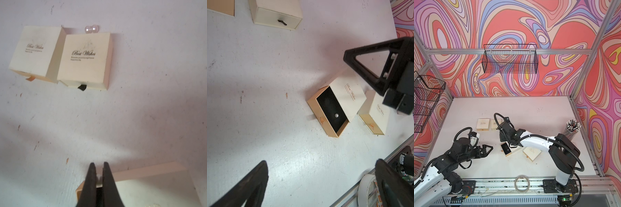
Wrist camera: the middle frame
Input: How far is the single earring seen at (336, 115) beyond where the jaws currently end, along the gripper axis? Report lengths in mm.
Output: About 142 mm along the axis.
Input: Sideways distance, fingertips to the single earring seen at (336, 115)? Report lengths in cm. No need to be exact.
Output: Approximately 3 cm right.
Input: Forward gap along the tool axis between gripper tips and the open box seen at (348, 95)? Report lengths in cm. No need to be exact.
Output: Something like 18 cm.
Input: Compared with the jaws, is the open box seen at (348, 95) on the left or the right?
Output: Right, I think.
